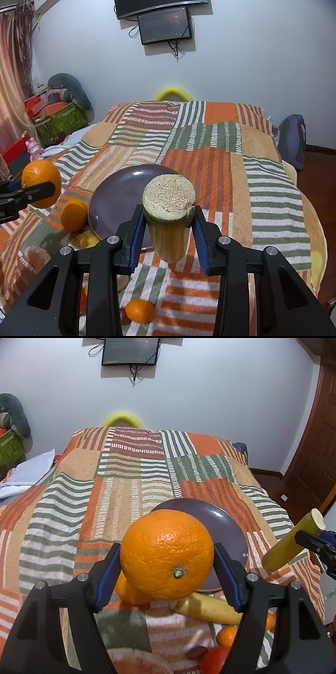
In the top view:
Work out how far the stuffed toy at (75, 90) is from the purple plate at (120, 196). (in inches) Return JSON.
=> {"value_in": 60.1}
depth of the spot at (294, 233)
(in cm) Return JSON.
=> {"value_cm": 19.5}
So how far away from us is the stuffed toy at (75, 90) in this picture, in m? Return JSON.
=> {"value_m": 1.276}
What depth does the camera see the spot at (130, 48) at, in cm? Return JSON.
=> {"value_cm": 105.9}
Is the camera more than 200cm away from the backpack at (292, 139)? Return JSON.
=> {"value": false}
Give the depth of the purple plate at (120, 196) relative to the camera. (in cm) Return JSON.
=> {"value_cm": 30.6}
